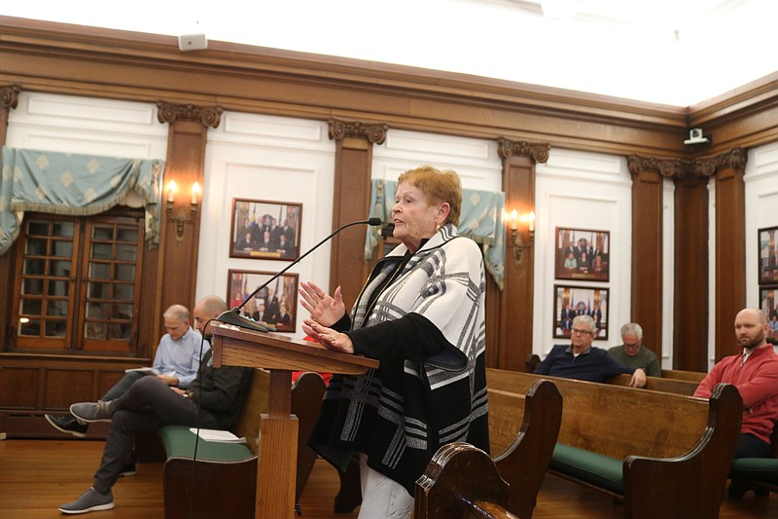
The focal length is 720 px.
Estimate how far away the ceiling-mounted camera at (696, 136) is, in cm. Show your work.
Edges: (683, 142), (710, 140)
True size ≈ 34.3 cm
Size in pixels = sqrt((710 - 683)^2 + (142 - 140)^2) = 27 px
Distance = focal length * true size / size in pixels = 720 * 34.3 / 27 = 914.7 cm
